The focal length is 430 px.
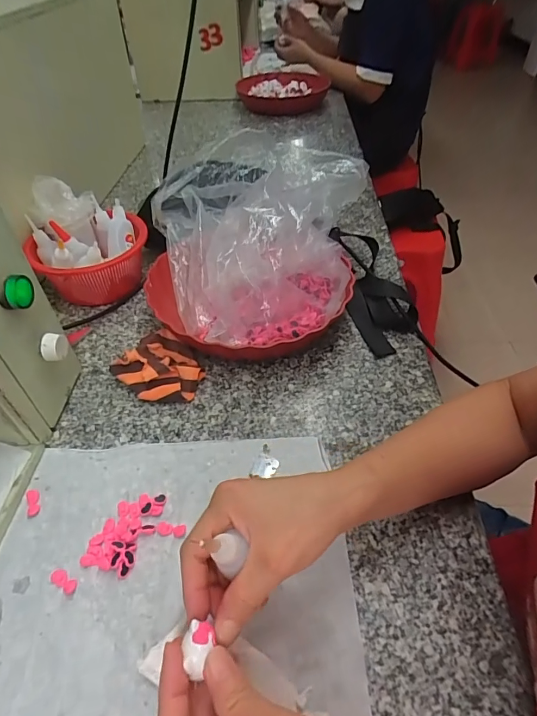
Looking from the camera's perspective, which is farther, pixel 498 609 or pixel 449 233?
pixel 449 233

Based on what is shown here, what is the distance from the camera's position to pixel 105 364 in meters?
0.491

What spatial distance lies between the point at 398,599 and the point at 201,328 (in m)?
0.324

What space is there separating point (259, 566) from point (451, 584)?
0.171 meters

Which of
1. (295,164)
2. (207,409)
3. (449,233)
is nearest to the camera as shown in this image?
(207,409)

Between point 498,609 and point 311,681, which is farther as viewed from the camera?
point 498,609

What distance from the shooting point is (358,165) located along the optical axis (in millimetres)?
624

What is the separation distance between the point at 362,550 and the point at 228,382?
0.703 feet

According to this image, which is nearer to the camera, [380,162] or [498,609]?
[498,609]

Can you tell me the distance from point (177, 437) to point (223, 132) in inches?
36.51

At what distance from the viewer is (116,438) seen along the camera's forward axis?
41.9cm

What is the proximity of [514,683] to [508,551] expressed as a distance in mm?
168

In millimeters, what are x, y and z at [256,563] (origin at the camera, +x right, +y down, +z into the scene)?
(-7, 116, 241)

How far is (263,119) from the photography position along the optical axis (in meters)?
1.067

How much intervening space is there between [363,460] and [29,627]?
0.266 m

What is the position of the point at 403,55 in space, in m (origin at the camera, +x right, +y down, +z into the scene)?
(0.367, -0.827, 1.164)

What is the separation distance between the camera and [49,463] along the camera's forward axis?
1.311 feet

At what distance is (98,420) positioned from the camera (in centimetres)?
43.5

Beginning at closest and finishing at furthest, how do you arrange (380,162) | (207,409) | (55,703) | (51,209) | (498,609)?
1. (55,703)
2. (498,609)
3. (207,409)
4. (51,209)
5. (380,162)

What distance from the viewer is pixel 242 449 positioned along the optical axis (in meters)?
0.404

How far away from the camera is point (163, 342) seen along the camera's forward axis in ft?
1.640

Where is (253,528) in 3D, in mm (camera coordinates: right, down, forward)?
(-9, 100, 248)

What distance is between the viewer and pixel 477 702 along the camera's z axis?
0.270 m
